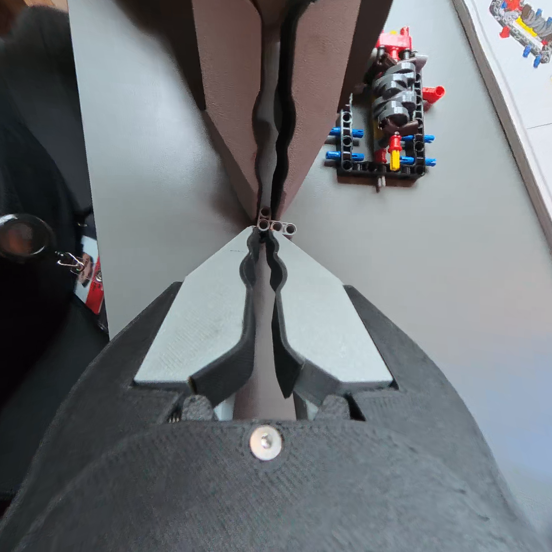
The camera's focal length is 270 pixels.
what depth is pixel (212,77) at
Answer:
That's 100 mm.
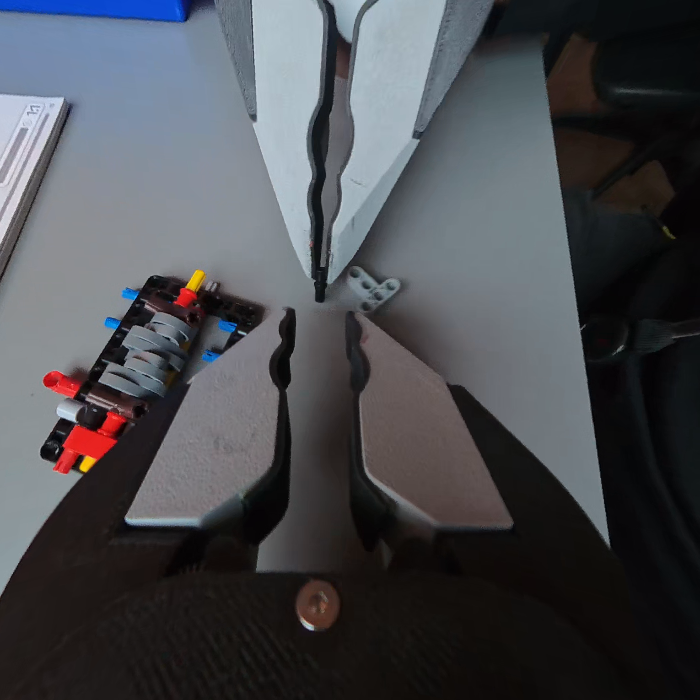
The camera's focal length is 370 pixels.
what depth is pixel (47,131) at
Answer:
That's 193 mm.
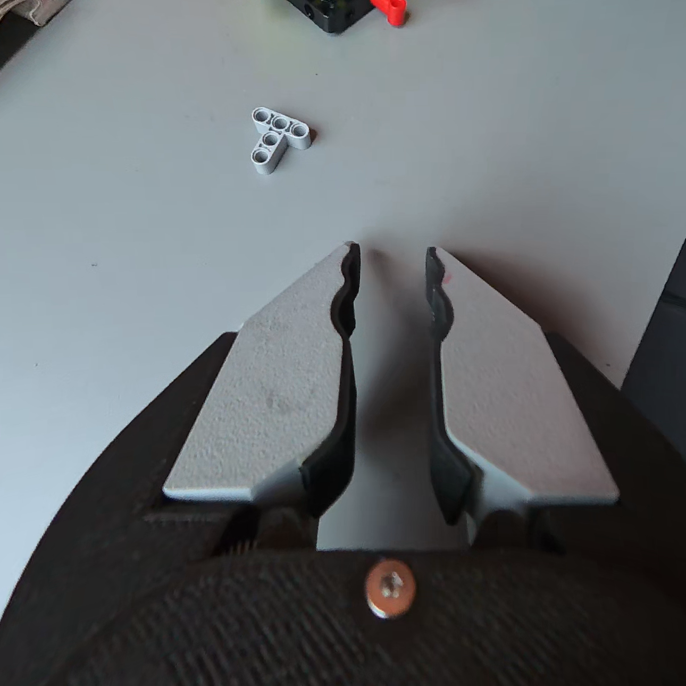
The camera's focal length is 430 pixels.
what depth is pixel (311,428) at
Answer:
That's 77 mm.
